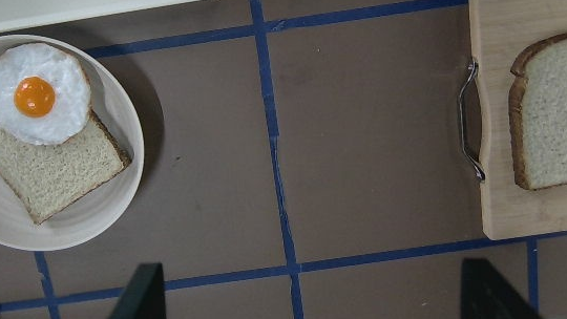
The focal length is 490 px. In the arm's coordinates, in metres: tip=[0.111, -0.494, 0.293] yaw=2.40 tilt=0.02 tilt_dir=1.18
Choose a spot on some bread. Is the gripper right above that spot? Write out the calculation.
Bread: at (559, 89)
Spot straight below the gripper: (284, 117)
Gap right in the picture ≈ 0.240 m
Gap up in the picture ≈ 0.024 m
Picture right, in the arm's axes = (cos(yaw), sin(yaw)) = (cos(2.40), sin(2.40)) = (-0.737, 0.675)
Picture up, in the arm's axes = (-sin(yaw), cos(yaw)) = (-0.675, -0.737)
Move = gap right × picture right + gap up × picture up = 0.240 × (-0.737, 0.675) + 0.024 × (-0.675, -0.737) = (-0.193, 0.144) m
New position = tip + move = (0.111, -0.494) + (-0.193, 0.144) = (-0.082, -0.350) m
Length of the move = √((-0.193)² + 0.144²) = 0.241 m
Lined up (within 0.02 m)? 0.241 ≥ 0.02, so no
